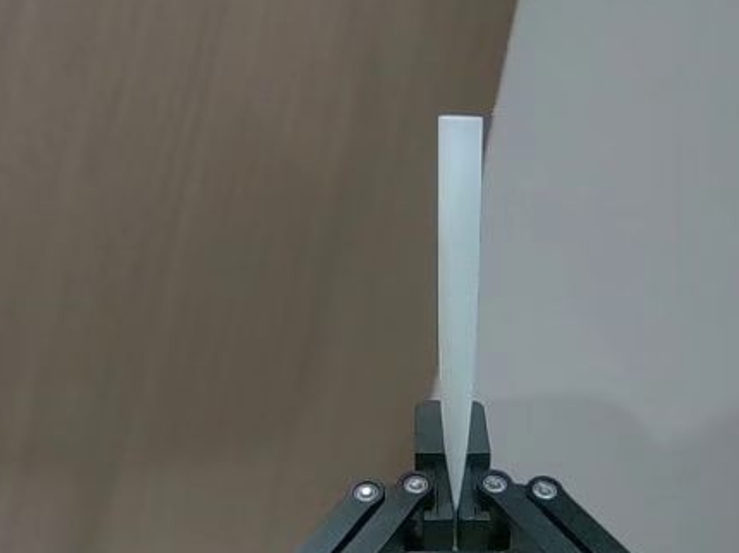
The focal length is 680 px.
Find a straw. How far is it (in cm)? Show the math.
Pixel: (459, 289)
Edge pixels: (457, 509), (462, 115)
Apparent size = sqrt((462 - 457)^2 + (509 - 115)^2) = 394 px
Physical size: about 8.8 cm
Distance from the camera = focal length * physical size / apparent size = 680 * 8.8 / 394 = 15.2 cm
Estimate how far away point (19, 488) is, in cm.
35.0
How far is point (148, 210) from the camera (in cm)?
38.5
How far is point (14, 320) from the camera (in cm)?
32.4
